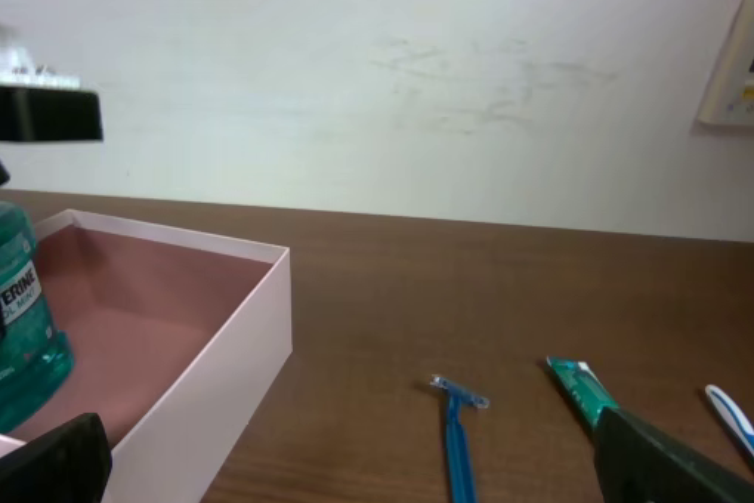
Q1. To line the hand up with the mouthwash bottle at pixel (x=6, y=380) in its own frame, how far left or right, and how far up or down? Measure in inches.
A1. left: 8.1; down: 4.6

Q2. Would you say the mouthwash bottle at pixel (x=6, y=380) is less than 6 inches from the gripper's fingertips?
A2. no

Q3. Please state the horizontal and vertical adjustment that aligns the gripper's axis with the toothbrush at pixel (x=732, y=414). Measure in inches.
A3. right: 10.5; down: 6.2

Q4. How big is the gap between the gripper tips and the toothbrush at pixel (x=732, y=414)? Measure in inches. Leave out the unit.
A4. 14.1

